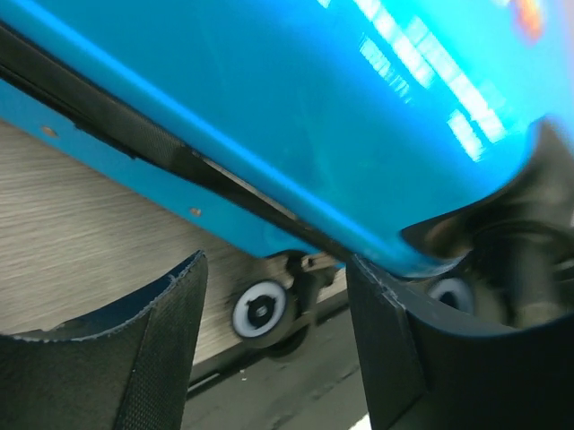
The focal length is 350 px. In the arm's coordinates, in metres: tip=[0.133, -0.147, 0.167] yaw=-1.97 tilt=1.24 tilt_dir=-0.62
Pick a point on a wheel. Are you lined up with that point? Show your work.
Wheel: at (264, 315)
Where the gripper would land, going straight down: (171, 289)
Error right in the picture ≈ 0.061 m
Error up in the picture ≈ -0.020 m
Picture right, in the arm's axes = (cos(yaw), sin(yaw)) = (cos(-1.97), sin(-1.97)) = (-0.389, -0.921)
Picture up, in the arm's axes = (-sin(yaw), cos(yaw)) = (0.921, -0.389)
Move = error right × picture right + error up × picture up = 0.061 × (-0.389, -0.921) + (-0.020) × (0.921, -0.389) = (-0.042, -0.048) m
Target = tip + move = (0.133, -0.147) + (-0.042, -0.048) = (0.091, -0.195) m
Distance to move = √((-0.042)² + (-0.048)²) = 0.064 m
Lined up (within 0.02 m)? 0.064 ≥ 0.02, so no
